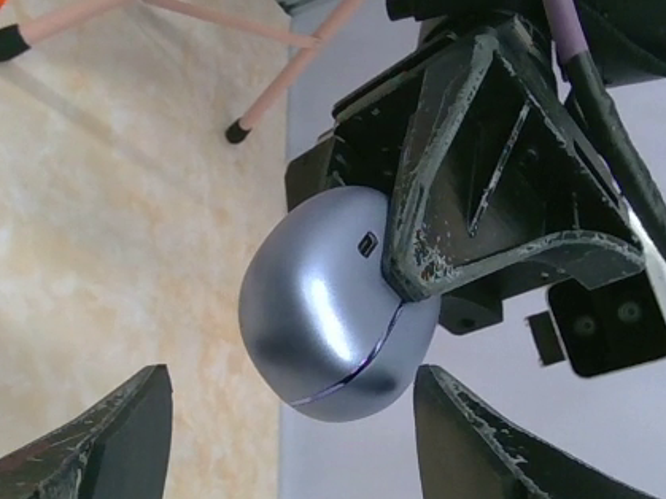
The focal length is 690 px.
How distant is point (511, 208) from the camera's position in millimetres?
203

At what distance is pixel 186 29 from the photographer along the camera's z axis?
0.672 meters

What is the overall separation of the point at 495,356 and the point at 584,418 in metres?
0.096

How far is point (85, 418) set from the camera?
4.37 inches

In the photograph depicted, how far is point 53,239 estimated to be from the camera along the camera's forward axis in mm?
469

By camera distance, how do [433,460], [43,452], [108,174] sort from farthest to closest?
[108,174], [433,460], [43,452]

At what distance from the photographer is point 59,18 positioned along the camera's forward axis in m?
0.446

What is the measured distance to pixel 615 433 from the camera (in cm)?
58.0

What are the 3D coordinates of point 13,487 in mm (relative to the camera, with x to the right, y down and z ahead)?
(-40, 29, 82)

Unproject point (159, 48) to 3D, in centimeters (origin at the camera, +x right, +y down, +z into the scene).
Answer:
(-15.7, -18.0, 62.7)

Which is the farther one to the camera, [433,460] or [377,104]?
[377,104]

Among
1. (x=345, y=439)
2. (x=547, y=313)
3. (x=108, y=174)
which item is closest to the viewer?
(x=547, y=313)

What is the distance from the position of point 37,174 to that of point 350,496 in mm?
415

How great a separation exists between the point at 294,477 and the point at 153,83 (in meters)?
0.405

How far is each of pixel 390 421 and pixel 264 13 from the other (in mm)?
498

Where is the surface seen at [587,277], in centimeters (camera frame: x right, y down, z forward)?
(8.6, 1.0, 23.6)

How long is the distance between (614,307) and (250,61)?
591mm

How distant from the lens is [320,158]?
0.222 meters

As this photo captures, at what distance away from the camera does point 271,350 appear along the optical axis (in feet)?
0.480

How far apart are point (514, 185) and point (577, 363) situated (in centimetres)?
10.4

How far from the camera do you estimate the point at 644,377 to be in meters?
0.586

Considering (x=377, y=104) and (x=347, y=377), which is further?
(x=377, y=104)

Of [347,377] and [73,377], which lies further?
[73,377]
